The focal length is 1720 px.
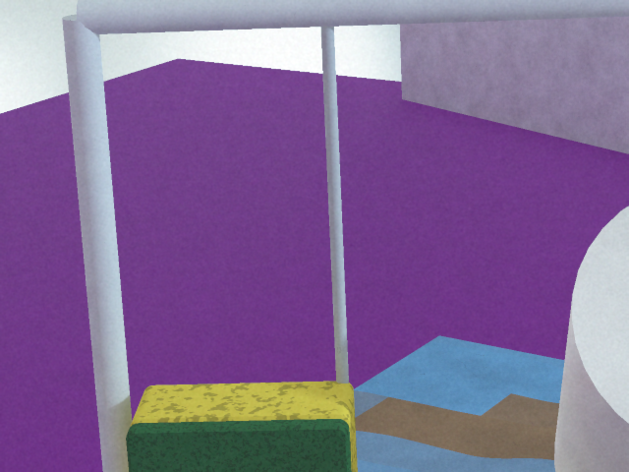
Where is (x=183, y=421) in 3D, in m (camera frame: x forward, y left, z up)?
(0.496, 0.038, -0.053)

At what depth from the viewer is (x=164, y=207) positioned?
15.532 feet

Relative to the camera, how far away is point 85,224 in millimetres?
502

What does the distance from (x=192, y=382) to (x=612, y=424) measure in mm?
3092

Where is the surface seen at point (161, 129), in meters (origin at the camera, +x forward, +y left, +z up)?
(5.591, 0.497, 0.347)

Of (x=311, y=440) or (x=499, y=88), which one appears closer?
(x=311, y=440)

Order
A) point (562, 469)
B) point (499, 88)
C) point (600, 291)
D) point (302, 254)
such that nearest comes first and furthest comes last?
point (600, 291) < point (562, 469) < point (302, 254) < point (499, 88)

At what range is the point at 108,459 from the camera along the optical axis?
20.64 inches

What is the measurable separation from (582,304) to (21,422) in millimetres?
2990

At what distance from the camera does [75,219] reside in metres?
4.665

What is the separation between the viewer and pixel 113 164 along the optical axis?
5.195 metres

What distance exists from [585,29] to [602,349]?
15.453ft

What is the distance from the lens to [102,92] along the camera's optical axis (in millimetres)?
492

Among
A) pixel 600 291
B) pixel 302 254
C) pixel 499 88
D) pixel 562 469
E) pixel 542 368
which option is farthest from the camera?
pixel 499 88

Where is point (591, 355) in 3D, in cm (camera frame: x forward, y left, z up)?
(46.7, -7.5, -3.2)

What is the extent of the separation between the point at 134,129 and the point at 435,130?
0.989 meters

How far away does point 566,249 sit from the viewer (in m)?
4.238

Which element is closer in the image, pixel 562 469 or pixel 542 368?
pixel 562 469

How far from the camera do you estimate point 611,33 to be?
4.996 m

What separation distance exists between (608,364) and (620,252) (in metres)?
0.035

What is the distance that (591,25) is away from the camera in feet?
16.584

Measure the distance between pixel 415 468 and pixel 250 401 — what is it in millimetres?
510

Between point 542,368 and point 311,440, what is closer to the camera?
point 311,440
